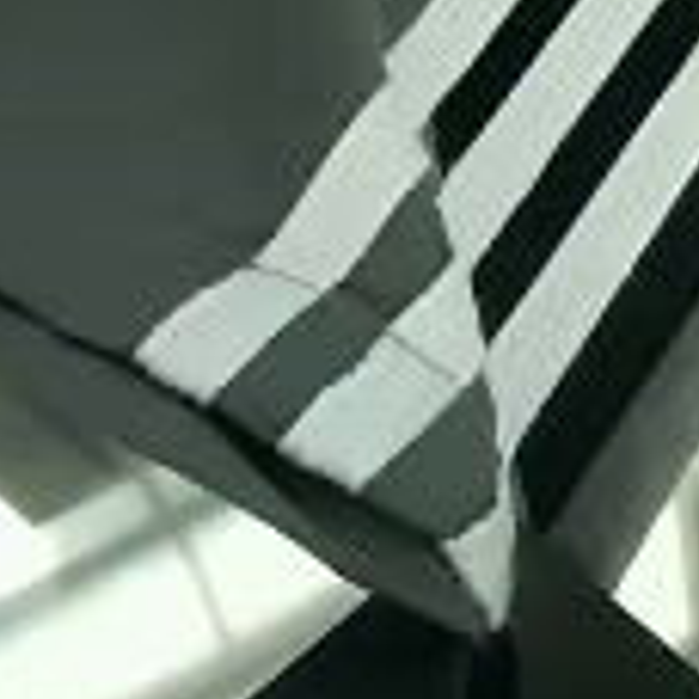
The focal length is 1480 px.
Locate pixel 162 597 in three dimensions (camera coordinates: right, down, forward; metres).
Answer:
(-0.049, 0.066, 0.395)

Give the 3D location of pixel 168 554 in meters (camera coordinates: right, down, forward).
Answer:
(-0.047, 0.054, 0.389)

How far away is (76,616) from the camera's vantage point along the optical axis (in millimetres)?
383

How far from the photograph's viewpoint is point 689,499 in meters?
0.509

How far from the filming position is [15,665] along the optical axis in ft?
1.249

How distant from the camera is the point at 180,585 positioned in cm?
39.6

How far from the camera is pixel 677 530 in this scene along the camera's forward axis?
514 millimetres

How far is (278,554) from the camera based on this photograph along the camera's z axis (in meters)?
0.410

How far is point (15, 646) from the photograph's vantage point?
1.239 feet

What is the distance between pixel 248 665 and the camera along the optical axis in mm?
427

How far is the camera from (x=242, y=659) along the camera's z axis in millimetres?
424
